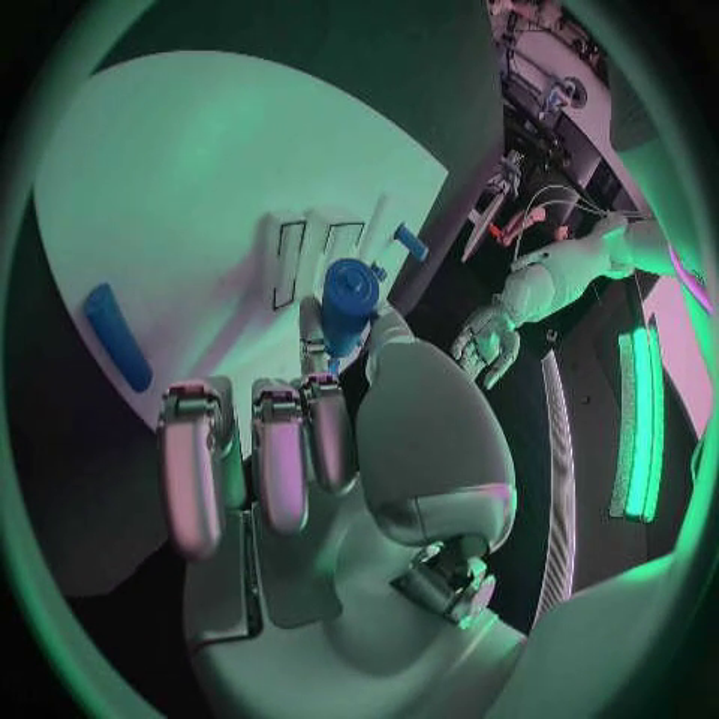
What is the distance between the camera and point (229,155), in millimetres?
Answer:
It's roughly 64 millimetres from the lens.
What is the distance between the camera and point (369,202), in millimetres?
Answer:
It's roughly 166 millimetres from the lens.
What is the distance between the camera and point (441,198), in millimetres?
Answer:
It's roughly 287 millimetres from the lens.
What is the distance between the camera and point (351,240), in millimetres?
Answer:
It's roughly 151 millimetres from the lens.
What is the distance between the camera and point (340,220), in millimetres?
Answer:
It's roughly 128 millimetres from the lens.
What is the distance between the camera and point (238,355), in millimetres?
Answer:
It's roughly 155 millimetres from the lens.
